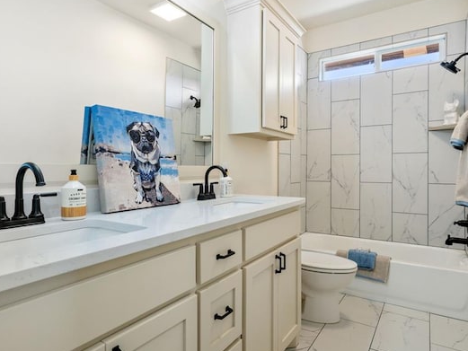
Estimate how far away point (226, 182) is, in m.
1.962
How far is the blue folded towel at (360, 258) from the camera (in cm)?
260.9
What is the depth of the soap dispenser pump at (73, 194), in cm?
110.8
